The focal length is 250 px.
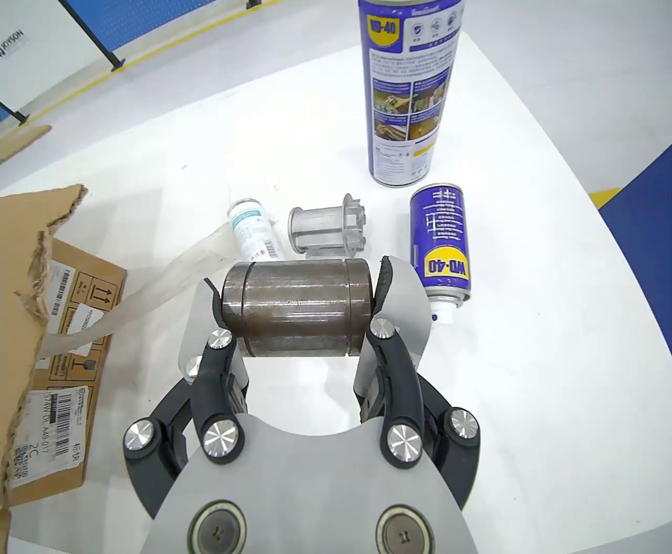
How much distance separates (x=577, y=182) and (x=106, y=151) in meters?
0.659

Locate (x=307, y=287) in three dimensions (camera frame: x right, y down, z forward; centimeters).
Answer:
(-0.5, 0.7, 11.0)

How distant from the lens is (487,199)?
0.235 m

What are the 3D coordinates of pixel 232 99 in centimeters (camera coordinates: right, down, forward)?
(-13.5, -26.9, 38.9)

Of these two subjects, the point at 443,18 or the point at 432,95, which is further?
the point at 432,95

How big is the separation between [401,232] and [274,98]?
28.7cm

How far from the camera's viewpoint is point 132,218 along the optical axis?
1.149 feet

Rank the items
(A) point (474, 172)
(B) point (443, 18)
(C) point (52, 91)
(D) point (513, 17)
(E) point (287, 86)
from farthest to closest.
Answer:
(C) point (52, 91), (D) point (513, 17), (E) point (287, 86), (A) point (474, 172), (B) point (443, 18)

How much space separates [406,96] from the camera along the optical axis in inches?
6.77

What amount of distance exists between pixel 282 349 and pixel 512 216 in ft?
0.792

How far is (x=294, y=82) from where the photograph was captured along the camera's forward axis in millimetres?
367

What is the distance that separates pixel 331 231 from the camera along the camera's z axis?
0.728 feet

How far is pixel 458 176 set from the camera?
25.1cm

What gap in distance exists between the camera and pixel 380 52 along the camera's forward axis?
15.3cm

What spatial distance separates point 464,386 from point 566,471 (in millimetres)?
88

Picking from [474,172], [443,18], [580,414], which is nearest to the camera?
[443,18]

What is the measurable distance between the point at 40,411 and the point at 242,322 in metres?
0.243

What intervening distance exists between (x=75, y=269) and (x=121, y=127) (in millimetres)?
2119

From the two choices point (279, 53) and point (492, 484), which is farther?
point (279, 53)

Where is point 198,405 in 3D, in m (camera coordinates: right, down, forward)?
(-0.032, 0.036, 0.068)

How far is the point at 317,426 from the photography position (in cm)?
20.6

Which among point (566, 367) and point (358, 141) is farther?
point (358, 141)

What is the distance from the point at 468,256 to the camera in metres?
0.186
